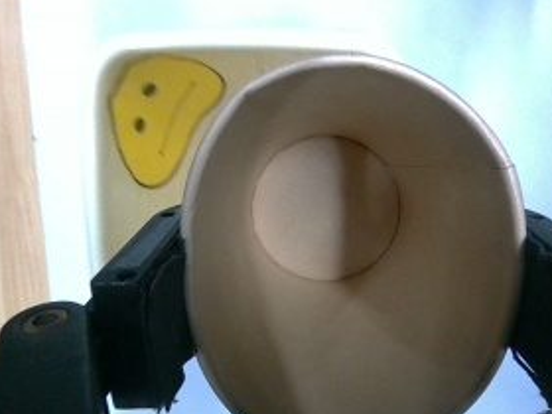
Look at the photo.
(1) Please report the distance between the lens and point (164,71). (Unit: centimeters)
Solution: 23.2
(2) How much is the distance from the paper cup located at (351,247) to point (164,71) (centimeters)?
Solution: 14.9
(3) between the paper cup located at (351,247) and point (40,223) which is further from camera
Solution: point (40,223)
(4) Along the viewing direction, how far away is point (182,172) (centimeters)?
Solution: 29.0
